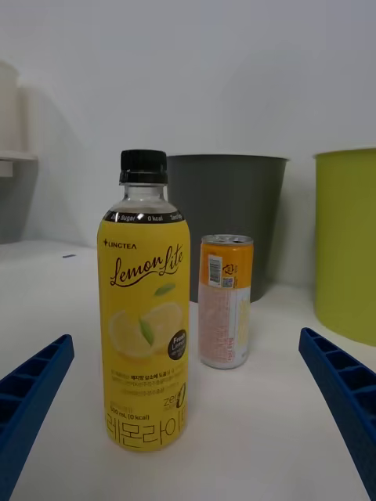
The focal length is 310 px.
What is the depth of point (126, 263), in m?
0.183
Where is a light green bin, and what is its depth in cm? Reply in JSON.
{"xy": [349, 242], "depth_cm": 36.2}
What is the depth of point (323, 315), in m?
0.423
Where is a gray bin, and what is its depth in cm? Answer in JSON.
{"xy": [222, 211], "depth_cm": 44.2}
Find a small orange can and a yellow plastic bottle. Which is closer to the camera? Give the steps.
Small orange can: at (224, 301), depth ≈ 29.6 cm
Yellow plastic bottle: at (144, 312), depth ≈ 19.0 cm
Compare the depths: 19.0 < 29.6
Closer: yellow plastic bottle
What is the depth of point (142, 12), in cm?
62.0
